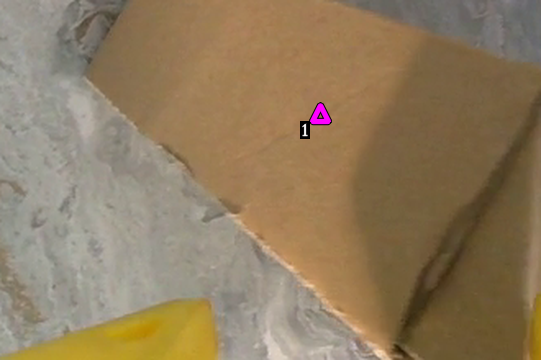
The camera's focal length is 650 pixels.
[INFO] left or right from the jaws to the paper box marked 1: Left.
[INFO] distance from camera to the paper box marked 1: 132 millimetres.
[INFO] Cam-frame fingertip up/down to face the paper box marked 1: Up.
